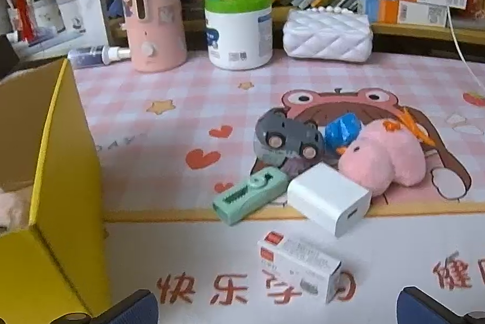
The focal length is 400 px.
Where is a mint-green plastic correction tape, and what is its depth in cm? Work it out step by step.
Position in the image: (249, 196)
Opposite edges: (243, 180), (260, 208)
Apparent span = sqrt((260 - 243)**2 + (208 - 180)**2) = 33 px
Real span ~ 2.7 cm
Distance = focal length * real span / apparent span = 400 * 2.7 / 33 = 32.7 cm
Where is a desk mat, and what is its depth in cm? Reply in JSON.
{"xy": [464, 235], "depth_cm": 29.9}
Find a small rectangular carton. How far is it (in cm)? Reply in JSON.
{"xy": [299, 265], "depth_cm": 24.6}
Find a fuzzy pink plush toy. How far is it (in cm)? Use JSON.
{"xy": [382, 156], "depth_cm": 31.2}
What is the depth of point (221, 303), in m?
0.257
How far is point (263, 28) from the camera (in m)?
0.497
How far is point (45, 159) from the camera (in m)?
0.179
